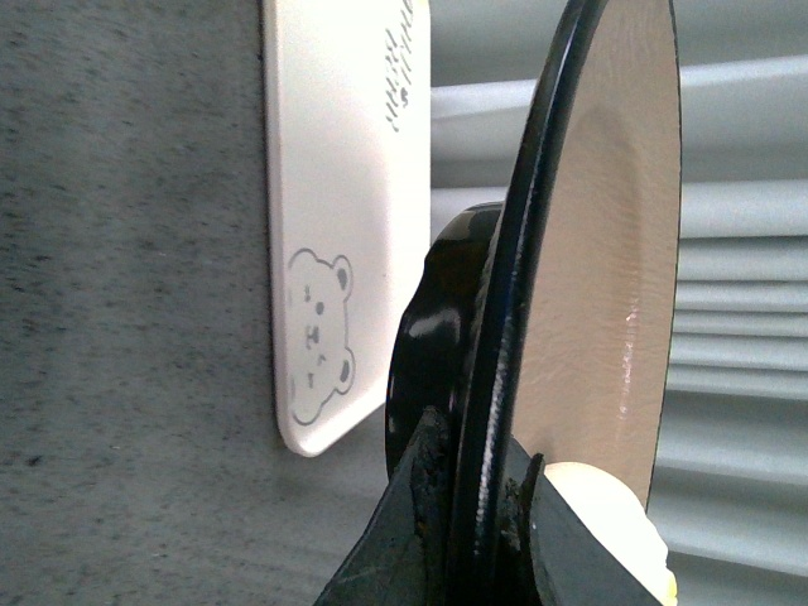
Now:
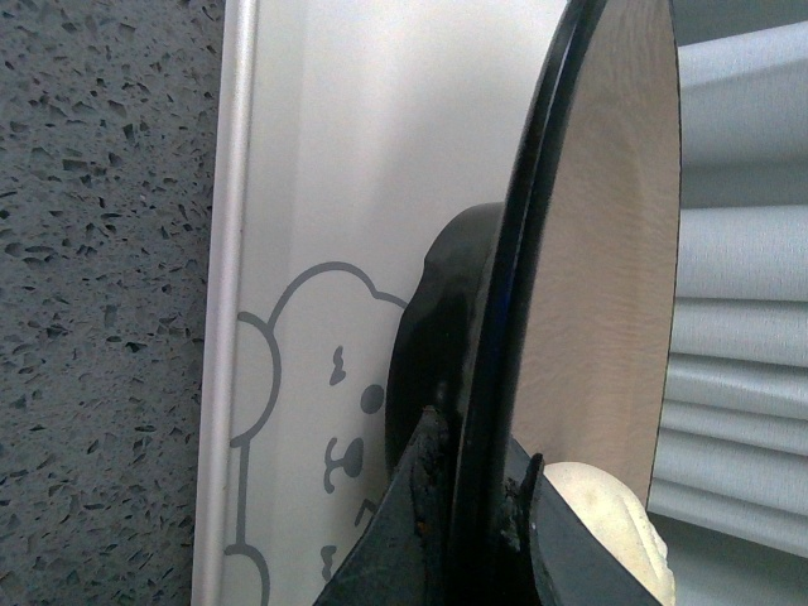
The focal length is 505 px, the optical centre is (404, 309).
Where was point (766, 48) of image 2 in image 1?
[497, 99]
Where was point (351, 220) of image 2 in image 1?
[308, 229]
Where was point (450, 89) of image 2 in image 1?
[337, 154]
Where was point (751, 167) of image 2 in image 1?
[497, 164]
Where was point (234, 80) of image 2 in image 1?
[277, 186]
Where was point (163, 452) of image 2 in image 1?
[262, 328]
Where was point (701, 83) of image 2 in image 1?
[466, 115]
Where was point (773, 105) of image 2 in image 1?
[503, 131]
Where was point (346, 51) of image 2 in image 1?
[301, 154]
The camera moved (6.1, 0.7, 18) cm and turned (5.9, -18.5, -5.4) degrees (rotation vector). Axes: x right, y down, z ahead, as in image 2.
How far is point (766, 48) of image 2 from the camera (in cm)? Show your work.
Same point in image 1: (497, 99)
Lens distortion: small
Without the rotation = (497, 99) rotated by (-5.9, 18.5, 5.4) degrees = (695, 154)
Shift in y = 154 − 48 = 106 px
Pixels from centre = 154 − 309 = -155 px
Depth = (focal length × move down − pixels from centre × move ahead) ÷ shift = (505 × 0.7 − (-155) × 18) ÷ 106 = (353.5 − (-2790)) ÷ 106 = 3143.5 ÷ 106 = 29.7 cm
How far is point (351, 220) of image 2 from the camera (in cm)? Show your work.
Same point in image 1: (308, 229)
Lens distortion: small
Without the rotation = (308, 229) rotated by (-5.9, 18.5, 5.4) degrees = (478, 282)
Shift in x = 478 − 351 = 127 px
Pixels from centre = 478 − 404 = 74 px
Depth = (focal length × move right − pixels from centre × move ahead) ÷ shift = (505 × 6.1 − 74 × 18) ÷ 127 = (3080.5 − 1332) ÷ 127 = 1748.5 ÷ 127 = 13.8 cm
